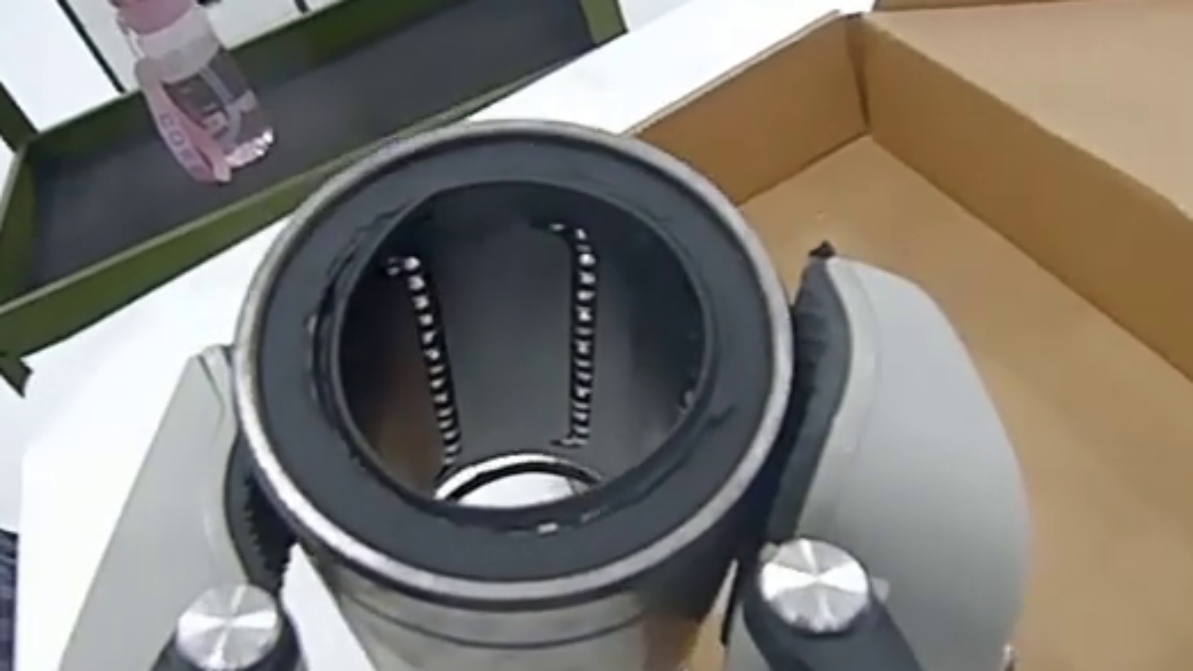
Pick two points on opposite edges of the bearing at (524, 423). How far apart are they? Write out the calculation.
True span ≈ 5.3 cm
Edges: (309, 557), (774, 268)
Apparent span = √((774 − 309)² + (557 − 268)²) = 547 px
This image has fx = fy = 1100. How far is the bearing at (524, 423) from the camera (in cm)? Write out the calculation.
Depth = focal length × true span ÷ apparent span = 1100 × 5.3 ÷ 547 = 10.7 cm
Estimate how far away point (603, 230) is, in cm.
11.9
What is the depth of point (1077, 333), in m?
0.40
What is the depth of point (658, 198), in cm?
11.5
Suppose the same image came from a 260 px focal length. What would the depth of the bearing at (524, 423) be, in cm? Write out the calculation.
Depth = focal length × true span ÷ apparent span = 260 × 5.3 ÷ 547 = 2.5 cm
